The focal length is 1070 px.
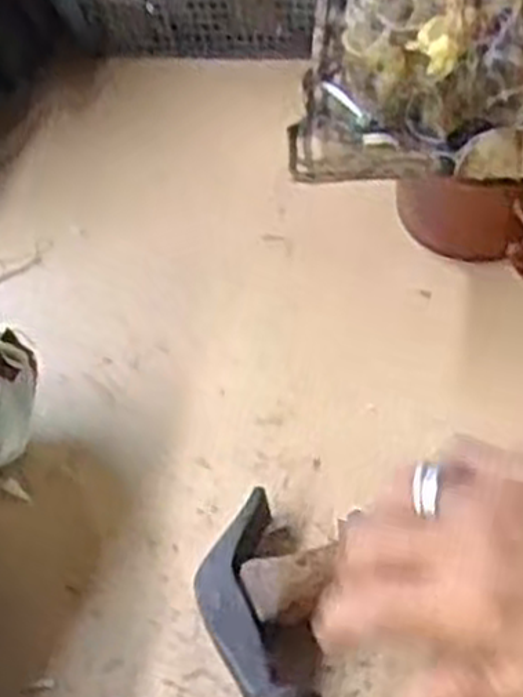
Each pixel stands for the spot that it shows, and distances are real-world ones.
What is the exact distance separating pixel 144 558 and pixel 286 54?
29.9cm

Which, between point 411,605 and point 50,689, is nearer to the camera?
point 411,605

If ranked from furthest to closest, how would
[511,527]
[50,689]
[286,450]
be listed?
[286,450] → [50,689] → [511,527]

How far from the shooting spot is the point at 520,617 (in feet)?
1.027

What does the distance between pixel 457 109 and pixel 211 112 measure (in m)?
0.187

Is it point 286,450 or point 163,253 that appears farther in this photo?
point 163,253

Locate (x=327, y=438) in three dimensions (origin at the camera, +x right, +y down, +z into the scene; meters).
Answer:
(0.028, 0.038, 0.445)

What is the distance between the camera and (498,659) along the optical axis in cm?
32.1

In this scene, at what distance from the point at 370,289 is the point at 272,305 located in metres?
0.045

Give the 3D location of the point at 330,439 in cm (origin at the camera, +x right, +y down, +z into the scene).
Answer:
(2.9, 3.8, 44.5)

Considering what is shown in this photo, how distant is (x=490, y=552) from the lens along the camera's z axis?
0.322m

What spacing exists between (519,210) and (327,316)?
3.76 inches

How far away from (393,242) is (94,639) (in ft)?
0.752

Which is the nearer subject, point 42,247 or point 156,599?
point 156,599

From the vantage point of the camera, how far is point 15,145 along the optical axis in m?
0.567

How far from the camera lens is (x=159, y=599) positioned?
1.348 feet

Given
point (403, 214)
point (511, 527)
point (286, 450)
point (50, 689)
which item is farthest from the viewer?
point (403, 214)

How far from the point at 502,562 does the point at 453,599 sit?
0.77 inches

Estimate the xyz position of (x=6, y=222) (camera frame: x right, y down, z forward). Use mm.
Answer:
(-121, -58, 541)

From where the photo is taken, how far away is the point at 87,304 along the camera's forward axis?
0.503m

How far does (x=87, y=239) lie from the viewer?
0.529 m

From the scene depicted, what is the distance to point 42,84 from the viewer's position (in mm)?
573

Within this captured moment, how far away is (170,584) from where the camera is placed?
41.4 centimetres
